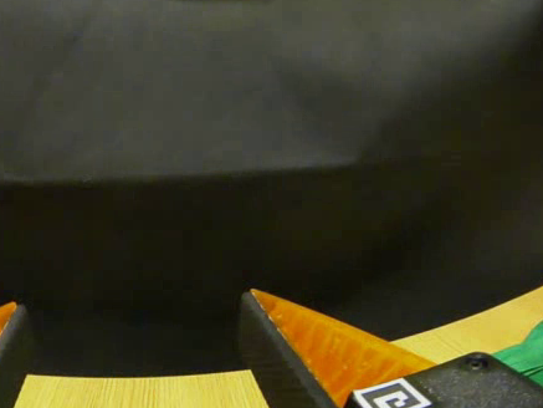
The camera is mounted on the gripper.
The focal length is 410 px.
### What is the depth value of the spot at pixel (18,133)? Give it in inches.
Roughly 9.4in.

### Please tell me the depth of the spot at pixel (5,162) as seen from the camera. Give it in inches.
The depth is 9.5in.

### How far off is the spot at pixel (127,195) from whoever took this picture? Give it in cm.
Somewhere near 27.4cm.

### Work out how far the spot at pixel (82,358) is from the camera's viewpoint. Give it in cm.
29.6cm.

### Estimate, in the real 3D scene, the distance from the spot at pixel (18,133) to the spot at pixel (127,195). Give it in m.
They're about 0.098m apart.

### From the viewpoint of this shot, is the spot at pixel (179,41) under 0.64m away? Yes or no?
Yes

